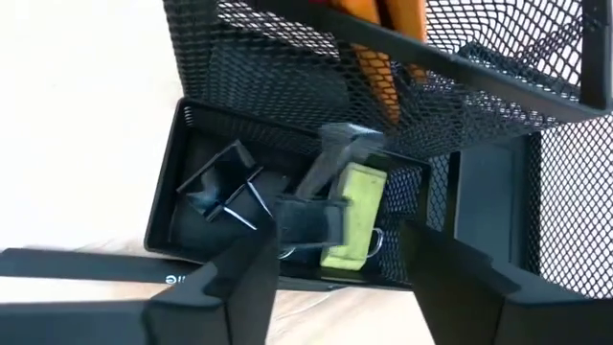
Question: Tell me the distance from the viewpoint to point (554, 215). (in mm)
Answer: 174 mm

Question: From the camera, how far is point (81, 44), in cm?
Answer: 12.9 cm

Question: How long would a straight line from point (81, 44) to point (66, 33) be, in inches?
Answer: 0.3 in

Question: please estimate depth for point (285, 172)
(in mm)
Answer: 141 mm

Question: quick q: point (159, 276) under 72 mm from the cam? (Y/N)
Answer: N

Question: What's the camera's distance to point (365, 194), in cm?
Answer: 13.0 cm

